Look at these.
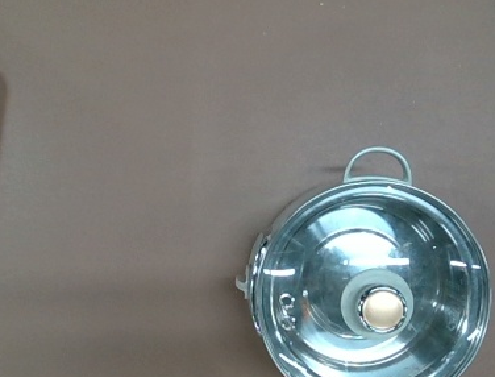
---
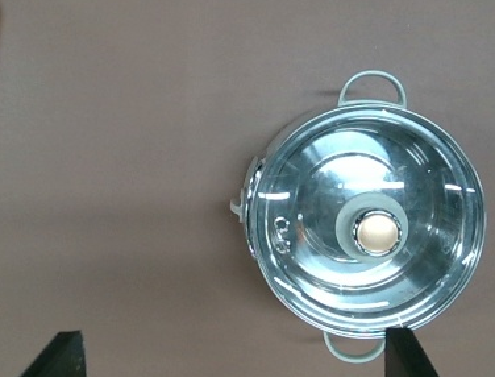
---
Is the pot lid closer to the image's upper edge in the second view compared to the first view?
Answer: yes
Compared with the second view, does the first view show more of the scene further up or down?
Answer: up
